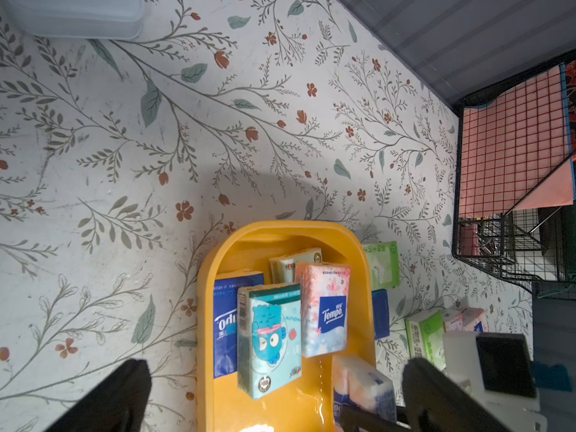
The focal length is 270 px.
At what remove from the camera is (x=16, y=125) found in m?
0.173

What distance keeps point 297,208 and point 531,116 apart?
0.418 meters

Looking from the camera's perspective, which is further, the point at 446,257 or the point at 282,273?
the point at 446,257

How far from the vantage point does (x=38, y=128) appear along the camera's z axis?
0.588 ft

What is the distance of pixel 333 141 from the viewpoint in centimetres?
34.5

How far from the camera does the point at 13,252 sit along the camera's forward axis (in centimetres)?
16.6

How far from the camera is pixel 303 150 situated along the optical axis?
31.6cm

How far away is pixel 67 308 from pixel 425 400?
0.218 metres

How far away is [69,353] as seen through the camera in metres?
0.177

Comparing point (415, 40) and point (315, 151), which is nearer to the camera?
point (315, 151)

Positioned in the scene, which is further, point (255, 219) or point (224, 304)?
point (255, 219)

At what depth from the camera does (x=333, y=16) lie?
36.7 centimetres

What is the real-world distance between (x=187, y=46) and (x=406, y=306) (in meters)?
0.402

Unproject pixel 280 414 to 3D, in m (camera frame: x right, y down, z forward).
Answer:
(-0.008, 0.181, 0.262)

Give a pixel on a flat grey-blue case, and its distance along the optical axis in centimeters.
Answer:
(73, 6), 17.6 centimeters

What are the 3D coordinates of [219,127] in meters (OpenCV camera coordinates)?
(-0.067, -0.079, 0.258)

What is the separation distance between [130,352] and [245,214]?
142mm

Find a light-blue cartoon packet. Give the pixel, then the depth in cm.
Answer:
[268,336], 20.2 cm

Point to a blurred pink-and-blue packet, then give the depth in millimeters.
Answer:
(363, 388), 224 millimeters

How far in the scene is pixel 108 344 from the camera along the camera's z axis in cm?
19.1
